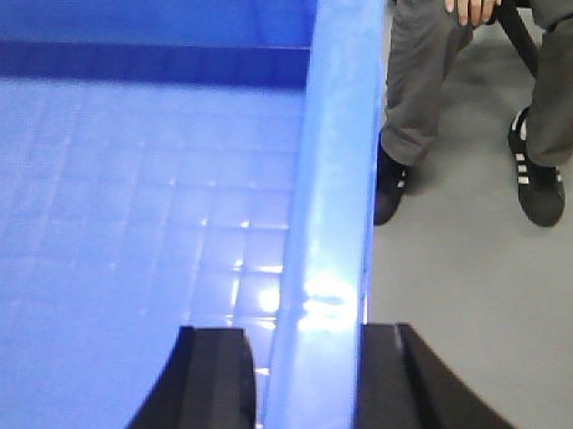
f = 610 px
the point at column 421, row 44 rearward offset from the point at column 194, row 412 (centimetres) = 96.0
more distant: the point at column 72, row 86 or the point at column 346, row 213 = point at column 72, row 86
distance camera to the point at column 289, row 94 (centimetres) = 31.8
